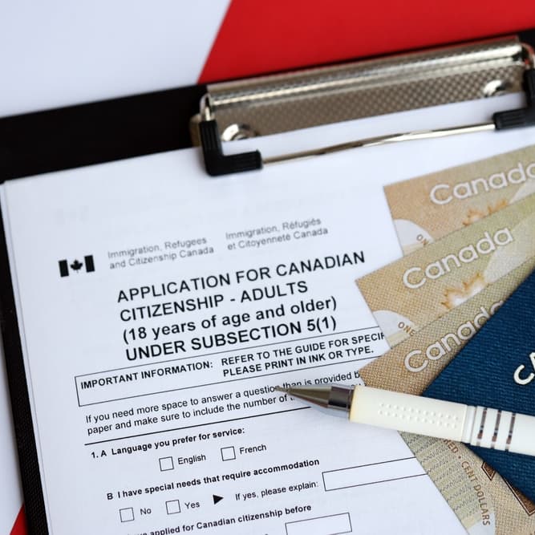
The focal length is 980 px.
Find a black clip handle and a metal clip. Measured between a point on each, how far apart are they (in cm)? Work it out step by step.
Black clip handle: pixel (220, 159), depth: about 28.5 cm
Metal clip: pixel (370, 95), depth: about 29.1 cm
Offset across the image: about 4.8 cm
Depth offset = 29.1 - 28.5 = 0.6 cm
Total distance = sqrt(offset across the image^2 + depth offset^2) = sqrt(4.8^2 + 0.6^2) = 4.8 cm
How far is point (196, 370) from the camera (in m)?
0.28
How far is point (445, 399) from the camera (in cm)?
27.2
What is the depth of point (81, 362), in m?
0.28
